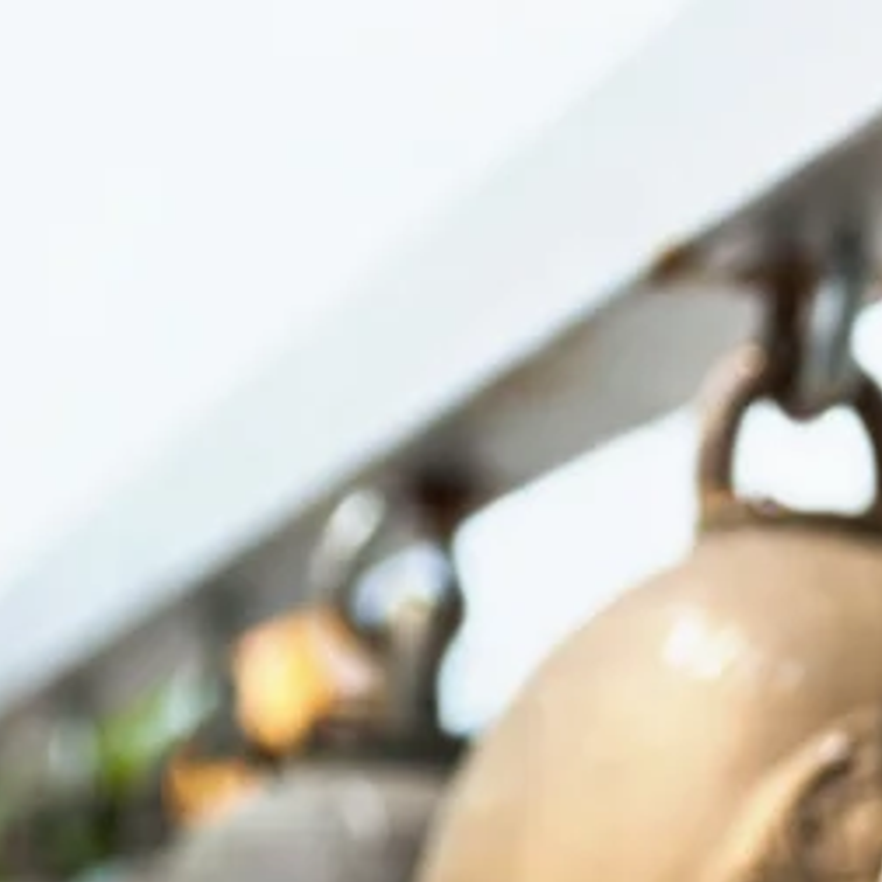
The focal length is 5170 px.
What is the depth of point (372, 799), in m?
1.605
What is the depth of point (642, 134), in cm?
147.7
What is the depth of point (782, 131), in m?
1.380
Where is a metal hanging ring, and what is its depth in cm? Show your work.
Position in the image: (827, 334)
Endpoints: (806, 418), (852, 232)
Size in the image = √((852 − 806)² + (418 − 232)²) = 192 px
Physical size ≈ 5.2 cm
Depth = focal length × physical size / size in the image = 5170 × 5.2 / 192 = 140.0 cm
